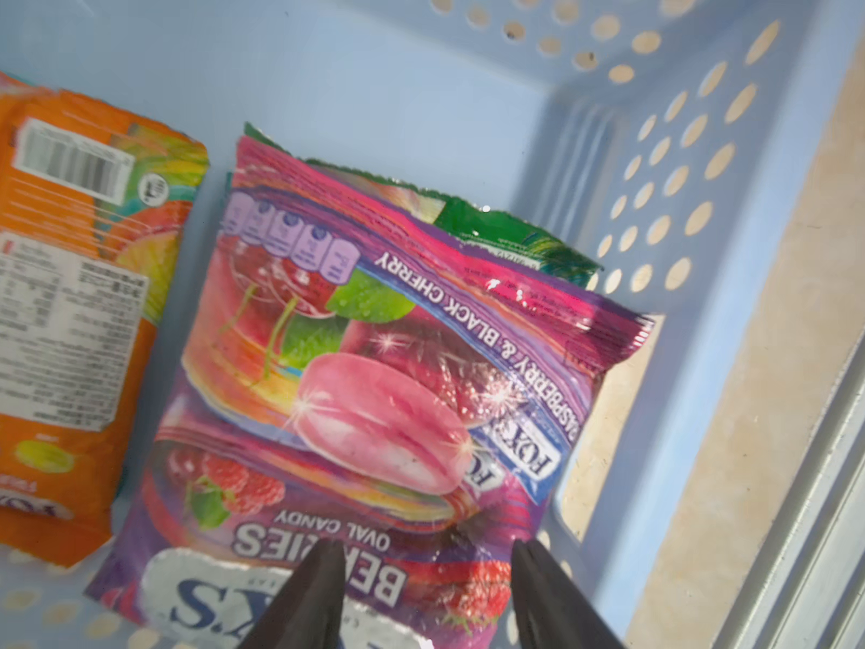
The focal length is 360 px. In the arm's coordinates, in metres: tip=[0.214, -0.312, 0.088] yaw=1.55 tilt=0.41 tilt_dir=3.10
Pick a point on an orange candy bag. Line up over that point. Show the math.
Orange candy bag: at (42, 187)
Spot straight below the gripper: (417, 528)
Gap right in the picture: about -0.133 m
Gap up in the picture: about 0.100 m
Picture right, in the arm's axes = (cos(yaw), sin(yaw)) = (cos(1.55), sin(1.55)) = (0.021, 1.000)
Picture up, in the arm's axes = (-sin(yaw), cos(yaw)) = (-1.000, 0.021)
Move = gap right * picture right + gap up * picture up = -0.133 * (0.021, 1.000) + 0.100 * (-1.000, 0.021) = (-0.103, -0.131) m
Goal = tip + move = (0.214, -0.312) + (-0.103, -0.131) = (0.111, -0.443) m
Distance to move = sqrt((-0.103)^2 + (-0.131)^2) = 0.167 m
Lined up already (within 0.02 m)? 0.167 >= 0.02, so no
